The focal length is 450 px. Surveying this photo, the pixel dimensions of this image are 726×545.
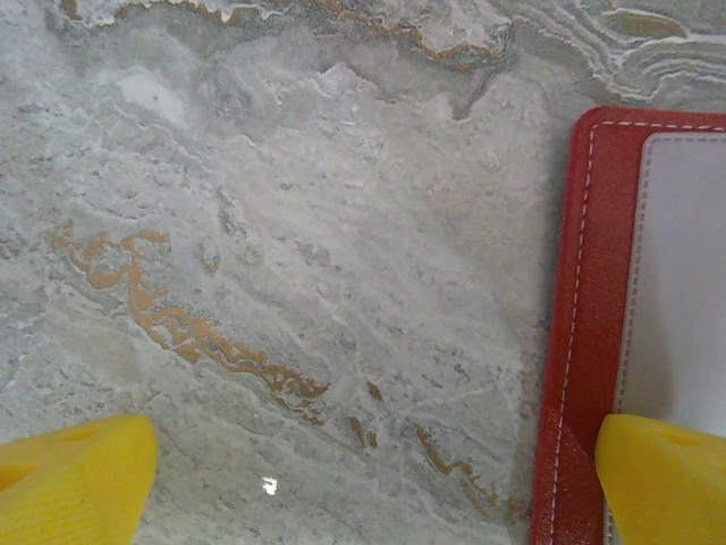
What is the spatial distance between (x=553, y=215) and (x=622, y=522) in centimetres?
6.2

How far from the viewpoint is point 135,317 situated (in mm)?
101

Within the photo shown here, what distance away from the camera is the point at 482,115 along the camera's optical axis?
3.74 inches

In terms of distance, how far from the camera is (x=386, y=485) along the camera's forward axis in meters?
0.099

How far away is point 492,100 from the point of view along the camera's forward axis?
95 mm

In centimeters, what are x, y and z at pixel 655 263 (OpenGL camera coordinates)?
(6.0, 0.2, -9.2)

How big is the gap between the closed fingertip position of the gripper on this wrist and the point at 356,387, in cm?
1.2

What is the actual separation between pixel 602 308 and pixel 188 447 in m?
0.096

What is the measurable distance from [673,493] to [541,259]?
47 mm

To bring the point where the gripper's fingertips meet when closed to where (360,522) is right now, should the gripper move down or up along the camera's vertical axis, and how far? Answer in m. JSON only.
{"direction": "down", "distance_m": 0.021}

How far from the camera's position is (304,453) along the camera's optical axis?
0.328 feet

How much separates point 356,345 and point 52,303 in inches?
2.80

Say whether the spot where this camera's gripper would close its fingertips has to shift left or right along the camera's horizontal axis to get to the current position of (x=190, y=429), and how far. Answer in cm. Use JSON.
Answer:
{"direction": "left", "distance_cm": 4.2}

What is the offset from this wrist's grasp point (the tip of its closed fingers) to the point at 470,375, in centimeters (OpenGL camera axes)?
(2.1, 1.3, -0.4)

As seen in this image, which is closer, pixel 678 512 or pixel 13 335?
pixel 678 512

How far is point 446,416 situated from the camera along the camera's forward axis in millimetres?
98

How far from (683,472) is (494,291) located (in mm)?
45

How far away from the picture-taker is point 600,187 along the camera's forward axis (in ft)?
0.296

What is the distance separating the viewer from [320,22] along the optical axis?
96 millimetres

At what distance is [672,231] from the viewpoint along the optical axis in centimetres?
9.1

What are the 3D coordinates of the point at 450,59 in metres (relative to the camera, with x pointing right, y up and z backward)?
(0.018, 0.046, -0.095)

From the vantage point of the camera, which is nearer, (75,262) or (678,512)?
(678,512)

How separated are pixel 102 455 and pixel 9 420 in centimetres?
4.6

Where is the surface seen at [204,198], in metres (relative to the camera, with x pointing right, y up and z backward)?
(-0.037, 0.017, -0.099)
